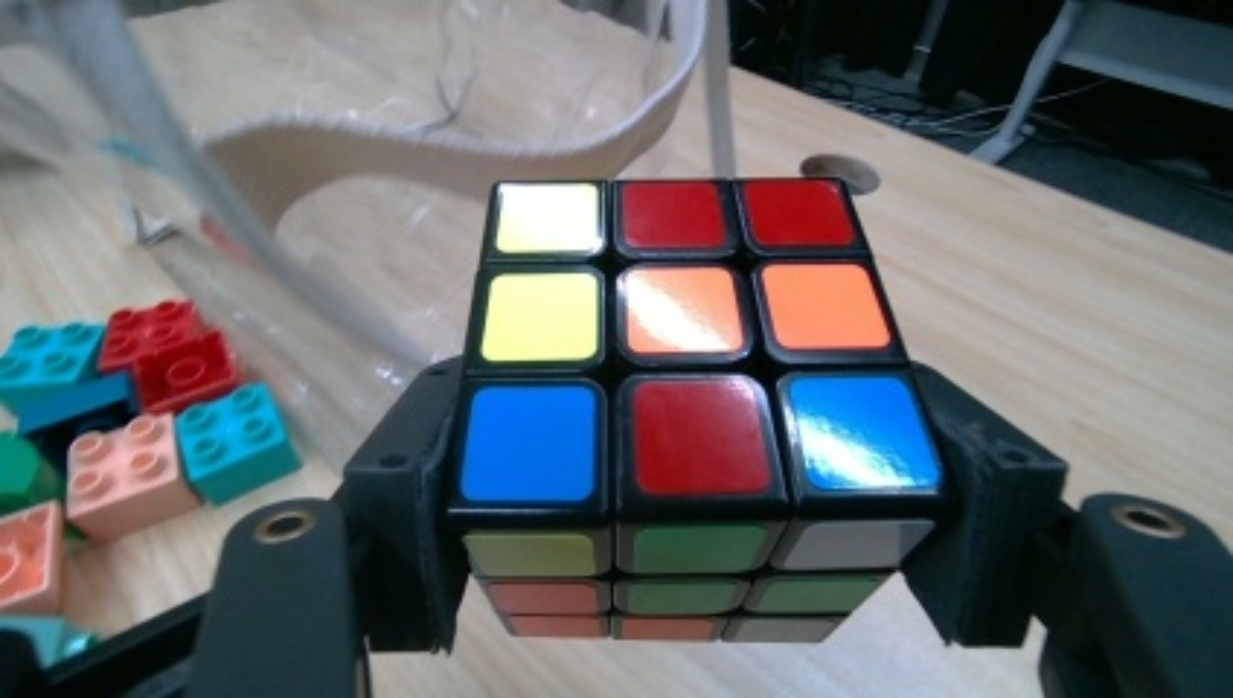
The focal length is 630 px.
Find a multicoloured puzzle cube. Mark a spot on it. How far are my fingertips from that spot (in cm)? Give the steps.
Where the fingertips would meet: pixel (665, 397), depth: about 11.2 cm
Multicoloured puzzle cube: pixel (699, 481), depth: about 6.9 cm
Ahead = object depth - fingertip depth = 6.9 - 11.2 = -4.3 cm
Right of the fingertips: about 0.0 cm
Down from the fingertips: about 0.6 cm
Total distance = sqrt(ahead^2 + right^2 + down^2) = sqrt((-4.3)^2 + 0.0^2 + 0.6^2) = 4.3 cm
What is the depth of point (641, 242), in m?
0.09
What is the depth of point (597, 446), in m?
0.07
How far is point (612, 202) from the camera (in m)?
0.10
